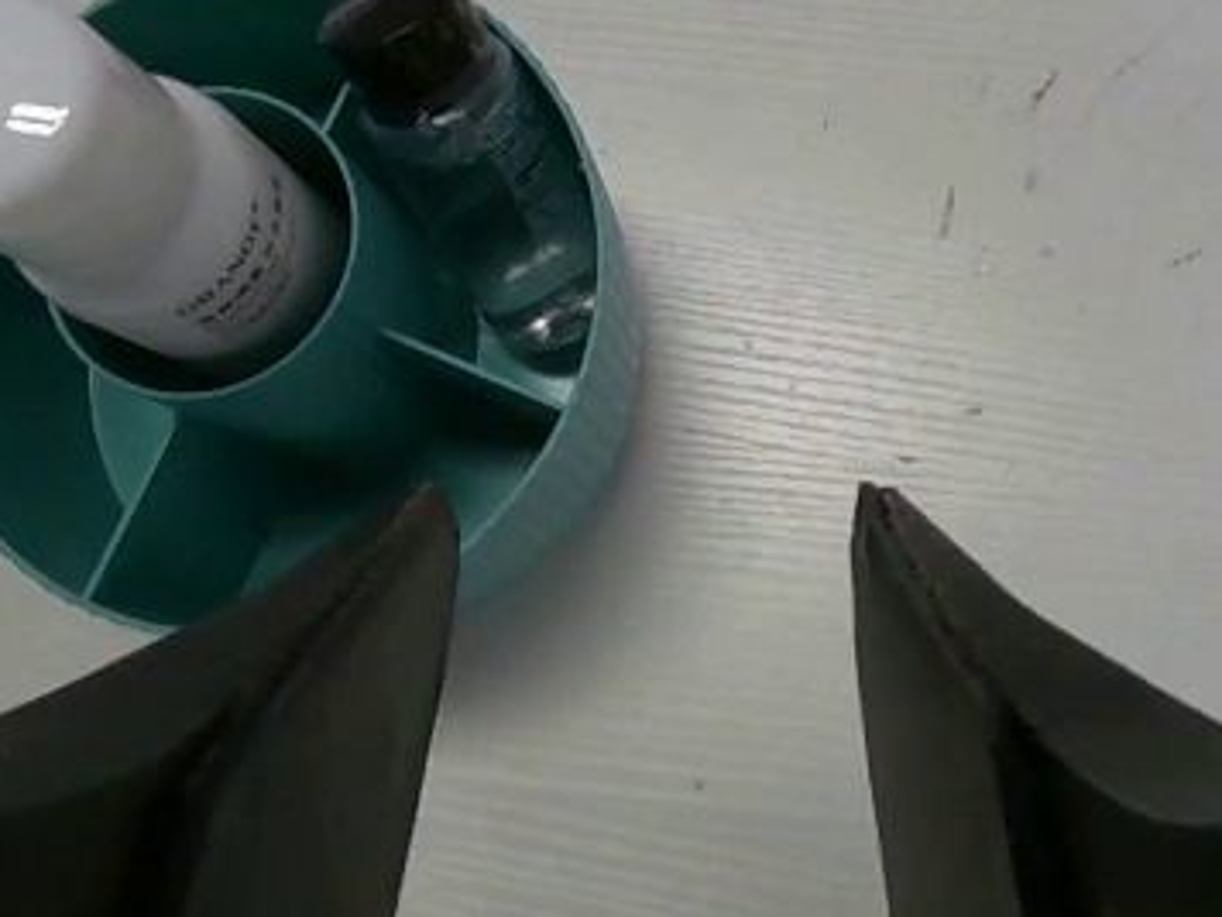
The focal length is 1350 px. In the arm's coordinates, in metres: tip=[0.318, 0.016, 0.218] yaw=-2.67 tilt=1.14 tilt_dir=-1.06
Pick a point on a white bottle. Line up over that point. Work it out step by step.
White bottle: at (132, 197)
Where the gripper would land: (745, 629)
Gap right in the picture ≈ -0.085 m
Gap up in the picture ≈ 0.053 m
Picture right, in the arm's axes = (cos(yaw), sin(yaw)) = (cos(-2.67), sin(-2.67)) = (-0.891, -0.454)
Picture up, in the arm's axes = (-sin(yaw), cos(yaw)) = (0.454, -0.891)
Move = gap right × picture right + gap up × picture up = -0.085 × (-0.891, -0.454) + 0.053 × (0.454, -0.891) = (0.100, -0.009) m
New position = tip + move = (0.318, 0.016) + (0.100, -0.009) = (0.418, 0.007) m
Length of the move = √(0.100² + (-0.009)²) = 0.100 m
Lined up before moving (within 0.02 m)? 0.100 ≥ 0.02, so no
